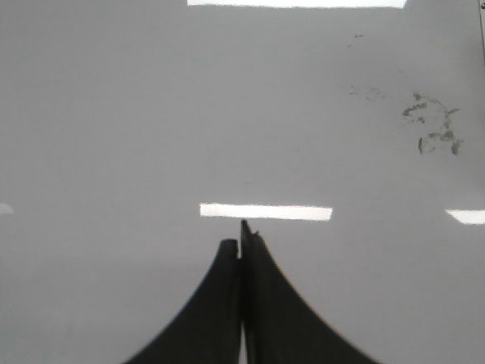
The whiteboard at x=101, y=119 is located 270 millimetres from the end effector's fingertips.
